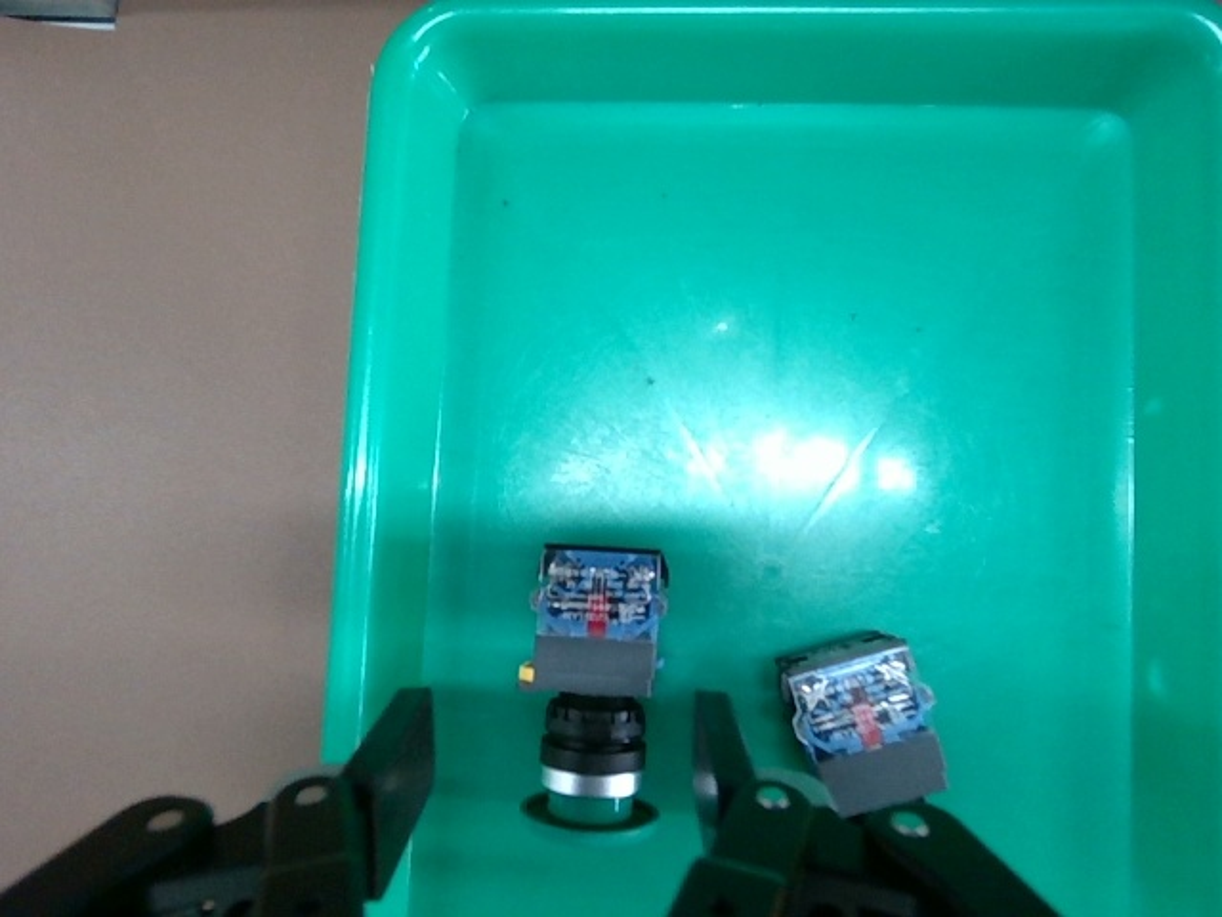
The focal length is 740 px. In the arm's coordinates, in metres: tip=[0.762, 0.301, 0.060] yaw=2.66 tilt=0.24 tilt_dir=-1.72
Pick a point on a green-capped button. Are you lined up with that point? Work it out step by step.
Green-capped button: at (594, 755)
Where the gripper would land: (583, 701)
Offset right in the image ≈ 0.003 m
Offset up in the image ≈ -0.014 m
Image right, in the arm's axes = (cos(yaw), sin(yaw)) = (cos(2.66), sin(2.66)) = (-0.886, 0.463)
Image up, in the arm's axes = (-sin(yaw), cos(yaw)) = (-0.463, -0.886)
Move = offset right × image right + offset up × image up = 0.003 × (-0.886, 0.463) + (-0.014) × (-0.463, -0.886) = (0.004, 0.014) m
New position = tip + move = (0.762, 0.301) + (0.004, 0.014) = (0.766, 0.315) m
Distance to move = √(0.004² + 0.014²) = 0.015 m
Lined up (within 0.02 m)? 0.015 < 0.02, so yes
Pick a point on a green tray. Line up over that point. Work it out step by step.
Green tray: at (764, 287)
Where the gripper would land: (583, 701)
Offset right in the image ≈ 0.054 m
Offset up in the image ≈ 0.119 m
Image right, in the arm's axes = (cos(yaw), sin(yaw)) = (cos(2.66), sin(2.66)) = (-0.886, 0.463)
Image up, in the arm's axes = (-sin(yaw), cos(yaw)) = (-0.463, -0.886)
Move = offset right × image right + offset up × image up = 0.054 × (-0.886, 0.463) + 0.119 × (-0.463, -0.886) = (-0.103, -0.080) m
New position = tip + move = (0.762, 0.301) + (-0.103, -0.080) = (0.659, 0.221) m
Distance to move = √((-0.103)² + (-0.080)²) = 0.130 m
Lined up to begin with (within 0.02 m)? 0.130 ≥ 0.02, so no
